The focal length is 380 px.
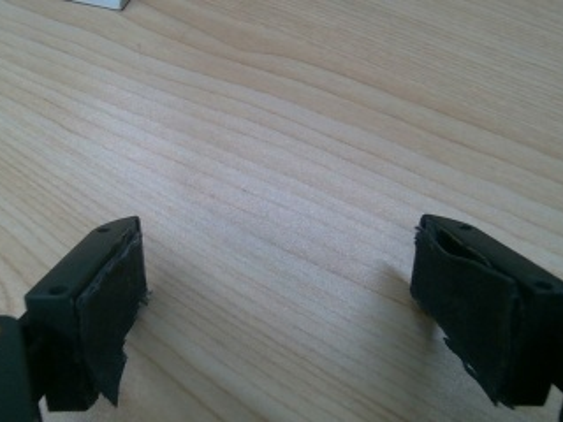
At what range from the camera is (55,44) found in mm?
148

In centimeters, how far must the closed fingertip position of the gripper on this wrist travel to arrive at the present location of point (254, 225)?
0.9

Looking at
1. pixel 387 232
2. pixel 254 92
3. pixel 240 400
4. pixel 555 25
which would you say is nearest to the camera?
pixel 240 400

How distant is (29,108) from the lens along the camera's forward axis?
13.1 centimetres

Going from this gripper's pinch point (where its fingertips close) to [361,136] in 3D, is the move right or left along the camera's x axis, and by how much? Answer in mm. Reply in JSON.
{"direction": "right", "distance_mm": 29}

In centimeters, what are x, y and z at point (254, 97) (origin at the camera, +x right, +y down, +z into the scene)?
(-1.0, -4.2, 14.1)

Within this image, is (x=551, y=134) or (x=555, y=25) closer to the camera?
(x=551, y=134)

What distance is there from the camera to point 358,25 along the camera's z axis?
167 millimetres

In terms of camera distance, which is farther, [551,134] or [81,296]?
[551,134]

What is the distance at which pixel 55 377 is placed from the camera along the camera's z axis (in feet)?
0.20

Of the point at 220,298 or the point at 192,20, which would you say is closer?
the point at 220,298

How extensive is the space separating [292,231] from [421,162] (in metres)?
0.05

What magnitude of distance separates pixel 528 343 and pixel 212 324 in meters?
0.07

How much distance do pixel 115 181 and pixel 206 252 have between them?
0.04m

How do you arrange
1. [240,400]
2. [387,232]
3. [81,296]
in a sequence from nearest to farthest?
[81,296] → [240,400] → [387,232]

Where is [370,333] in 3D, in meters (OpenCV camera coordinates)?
(0.023, 0.032, 0.103)

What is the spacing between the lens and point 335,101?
144mm

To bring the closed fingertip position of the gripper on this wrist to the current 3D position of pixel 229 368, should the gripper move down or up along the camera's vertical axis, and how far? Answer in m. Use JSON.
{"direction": "down", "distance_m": 0.031}

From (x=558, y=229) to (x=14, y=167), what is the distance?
6.83 inches

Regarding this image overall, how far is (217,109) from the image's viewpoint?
0.14 m

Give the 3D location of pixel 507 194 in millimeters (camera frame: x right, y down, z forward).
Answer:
(73, -5, 130)

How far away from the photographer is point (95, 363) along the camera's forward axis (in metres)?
0.06

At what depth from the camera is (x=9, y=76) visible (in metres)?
0.14

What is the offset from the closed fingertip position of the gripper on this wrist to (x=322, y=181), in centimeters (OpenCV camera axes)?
(1.5, -1.8, 1.3)

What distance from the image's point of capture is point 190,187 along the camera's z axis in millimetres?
120

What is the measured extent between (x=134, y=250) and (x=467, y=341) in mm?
71
